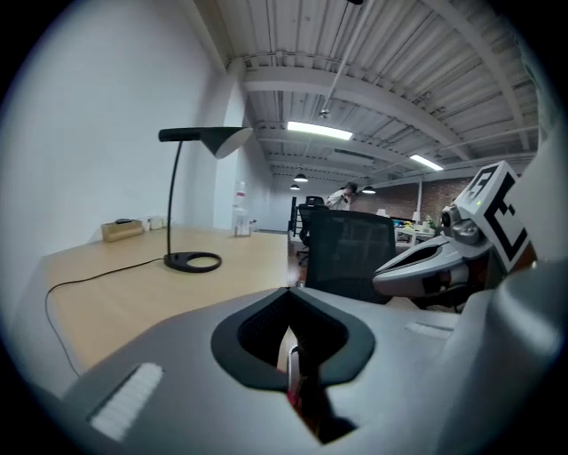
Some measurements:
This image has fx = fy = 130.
Q: What distance is there between point (387, 146) and point (245, 277), in m?
A: Straight line: 4.75 m.
Q: Compute the depth of point (241, 172) in camera coordinates. Use m.
A: Maybe 2.60 m.
Q: closest to cam between point (201, 139) and point (219, 206)?
A: Closer: point (201, 139)
Q: What depth does the camera see point (246, 203) at, in m?
A: Maybe 3.12 m.
Q: At what distance from the camera does point (387, 146) appear, in m?
A: 3.02 m or so.
Q: Which has more distance from the camera: point (201, 225) or point (245, 277)?
A: It's point (201, 225).
Q: Estimate the real-world distance between point (241, 172) and point (219, 206). Use m.
A: Just about 1.48 m.
